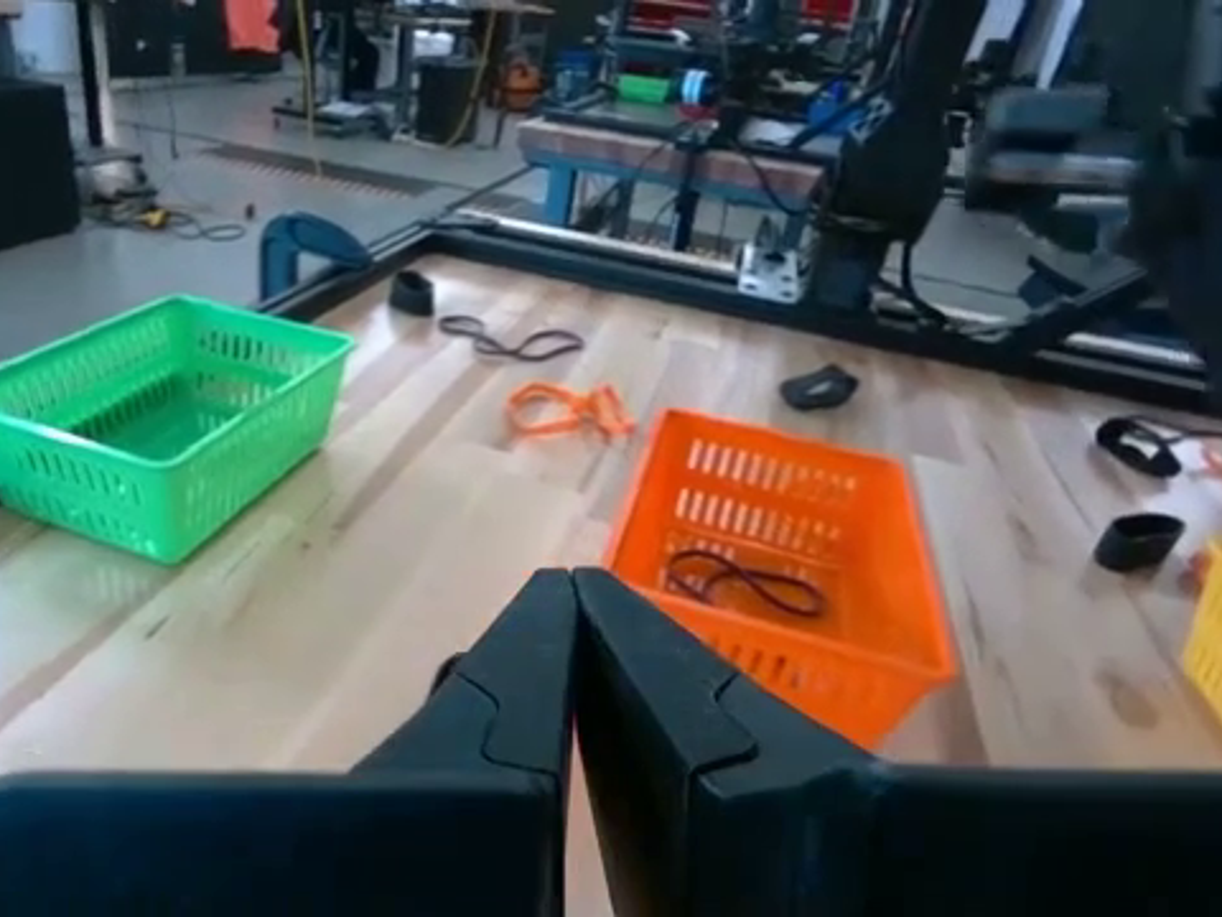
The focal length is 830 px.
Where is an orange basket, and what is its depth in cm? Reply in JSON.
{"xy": [754, 495], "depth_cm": 38.7}
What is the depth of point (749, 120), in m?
1.801
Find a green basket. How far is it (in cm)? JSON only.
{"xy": [143, 424], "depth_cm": 42.0}
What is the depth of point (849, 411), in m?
0.558
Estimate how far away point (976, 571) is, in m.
0.401
